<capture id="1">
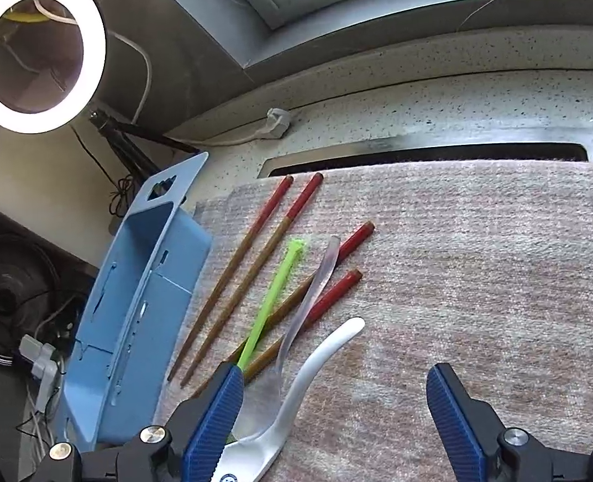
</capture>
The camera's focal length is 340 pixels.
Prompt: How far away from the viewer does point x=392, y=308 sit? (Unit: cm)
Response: 19.6 cm

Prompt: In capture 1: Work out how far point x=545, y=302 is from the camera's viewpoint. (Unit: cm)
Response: 14.0 cm

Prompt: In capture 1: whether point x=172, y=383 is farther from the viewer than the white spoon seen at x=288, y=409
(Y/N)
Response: Y

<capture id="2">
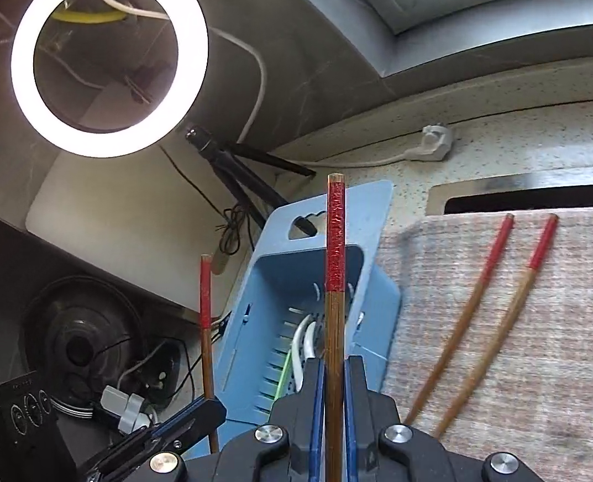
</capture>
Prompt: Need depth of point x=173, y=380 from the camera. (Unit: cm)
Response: 56.5 cm

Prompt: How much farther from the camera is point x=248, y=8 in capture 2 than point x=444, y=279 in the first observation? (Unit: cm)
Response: 13.8 cm

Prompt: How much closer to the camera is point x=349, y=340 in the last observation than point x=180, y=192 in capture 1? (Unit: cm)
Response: 11.2 cm

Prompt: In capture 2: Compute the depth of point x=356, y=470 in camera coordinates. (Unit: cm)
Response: 6.6 cm

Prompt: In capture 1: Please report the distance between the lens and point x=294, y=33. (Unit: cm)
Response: 40.8 cm

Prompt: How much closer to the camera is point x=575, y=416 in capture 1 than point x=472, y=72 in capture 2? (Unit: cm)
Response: 20.0 cm

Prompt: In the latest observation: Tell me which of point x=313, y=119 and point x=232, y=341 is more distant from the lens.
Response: point x=313, y=119

